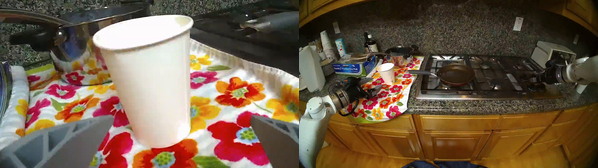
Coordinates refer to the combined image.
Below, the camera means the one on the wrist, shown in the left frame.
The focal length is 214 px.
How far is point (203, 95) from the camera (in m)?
0.271
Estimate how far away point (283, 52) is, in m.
0.322
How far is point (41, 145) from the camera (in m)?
0.076
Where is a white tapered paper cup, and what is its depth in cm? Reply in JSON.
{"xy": [148, 79], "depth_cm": 15.7}
